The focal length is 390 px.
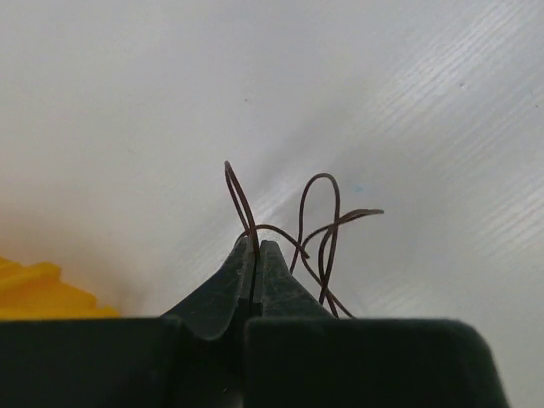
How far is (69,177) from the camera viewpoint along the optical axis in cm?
23.4

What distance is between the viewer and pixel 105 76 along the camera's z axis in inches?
8.90

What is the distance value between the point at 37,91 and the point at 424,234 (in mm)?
238

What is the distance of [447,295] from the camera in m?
0.206

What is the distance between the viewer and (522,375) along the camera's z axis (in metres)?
0.204

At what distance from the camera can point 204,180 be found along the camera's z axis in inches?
8.73

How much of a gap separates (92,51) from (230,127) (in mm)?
94

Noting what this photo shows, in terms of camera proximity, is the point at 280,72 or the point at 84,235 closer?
the point at 280,72

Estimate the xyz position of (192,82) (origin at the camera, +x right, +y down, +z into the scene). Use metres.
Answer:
(-0.044, -0.068, 0.219)

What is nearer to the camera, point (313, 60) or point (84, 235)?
point (313, 60)

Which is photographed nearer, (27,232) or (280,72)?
(280,72)

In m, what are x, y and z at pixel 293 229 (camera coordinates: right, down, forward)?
(0.012, 0.014, 0.216)

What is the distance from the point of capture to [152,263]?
0.754 feet

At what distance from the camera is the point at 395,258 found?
0.686ft

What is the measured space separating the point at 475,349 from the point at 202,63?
0.213 m

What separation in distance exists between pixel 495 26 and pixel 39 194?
0.271 meters

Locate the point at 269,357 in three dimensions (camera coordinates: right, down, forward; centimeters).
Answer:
(0.0, 1.2, 3.2)

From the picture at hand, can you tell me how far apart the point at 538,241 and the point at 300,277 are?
0.124 meters

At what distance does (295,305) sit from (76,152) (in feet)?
0.652

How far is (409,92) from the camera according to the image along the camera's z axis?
7.96 inches

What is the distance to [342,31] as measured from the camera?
8.07 inches
